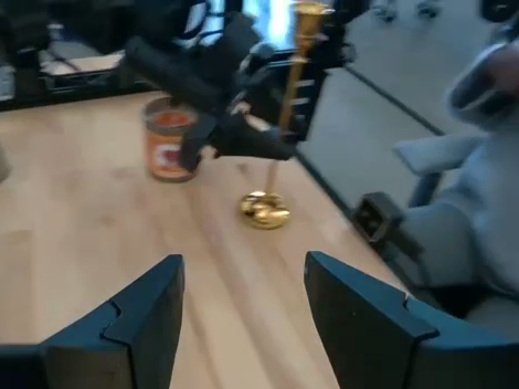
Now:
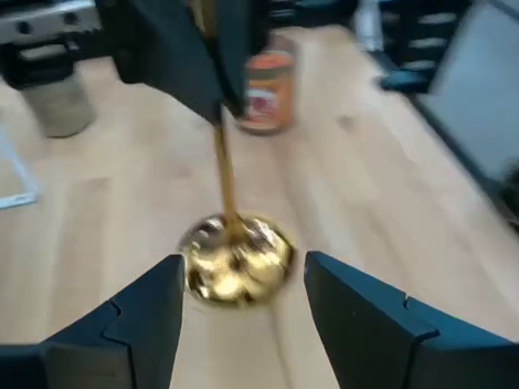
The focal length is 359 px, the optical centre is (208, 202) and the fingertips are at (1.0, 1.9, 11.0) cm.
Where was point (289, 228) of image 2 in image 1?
[207, 260]
